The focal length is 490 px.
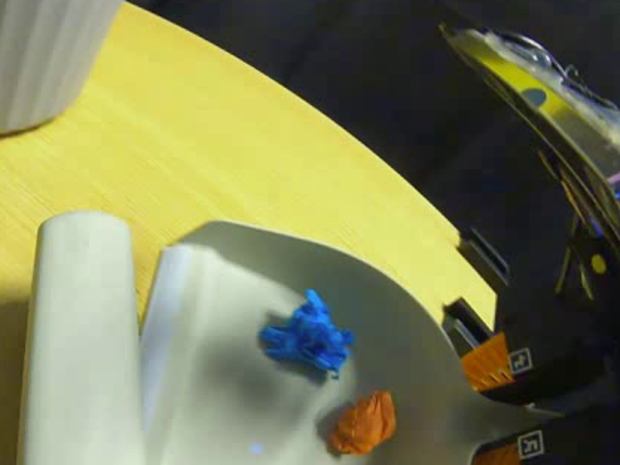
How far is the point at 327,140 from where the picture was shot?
0.47 m

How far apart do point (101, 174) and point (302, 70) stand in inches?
22.96

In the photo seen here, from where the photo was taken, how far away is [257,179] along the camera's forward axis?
0.35 m

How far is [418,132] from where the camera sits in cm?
90.1

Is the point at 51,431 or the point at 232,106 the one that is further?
the point at 232,106

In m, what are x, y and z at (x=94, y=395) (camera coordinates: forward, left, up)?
(0.104, 0.053, -0.047)

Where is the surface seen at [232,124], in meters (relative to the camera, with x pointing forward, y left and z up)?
(0.384, 0.056, 0.101)

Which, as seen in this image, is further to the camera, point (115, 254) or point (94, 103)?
point (94, 103)

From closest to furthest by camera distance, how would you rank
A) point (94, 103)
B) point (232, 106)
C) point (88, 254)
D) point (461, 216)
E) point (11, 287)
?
point (88, 254) < point (11, 287) < point (94, 103) < point (232, 106) < point (461, 216)

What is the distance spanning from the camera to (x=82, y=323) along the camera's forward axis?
0.380 ft

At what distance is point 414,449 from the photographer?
234 millimetres

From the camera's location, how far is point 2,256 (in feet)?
0.61

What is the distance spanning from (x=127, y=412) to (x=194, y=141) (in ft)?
0.86

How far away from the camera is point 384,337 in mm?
268

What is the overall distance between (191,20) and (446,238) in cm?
50.6

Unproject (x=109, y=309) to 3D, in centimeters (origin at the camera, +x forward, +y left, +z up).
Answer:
(12.4, 5.7, -2.5)

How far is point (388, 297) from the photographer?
0.870ft

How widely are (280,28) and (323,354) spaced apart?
626 millimetres

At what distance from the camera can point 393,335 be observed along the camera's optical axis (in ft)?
0.88

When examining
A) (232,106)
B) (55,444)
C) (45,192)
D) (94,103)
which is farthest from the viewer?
(232,106)

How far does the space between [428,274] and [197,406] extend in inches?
11.38

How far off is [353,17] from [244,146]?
43.4cm

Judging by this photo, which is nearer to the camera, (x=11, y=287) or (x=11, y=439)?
(x=11, y=439)
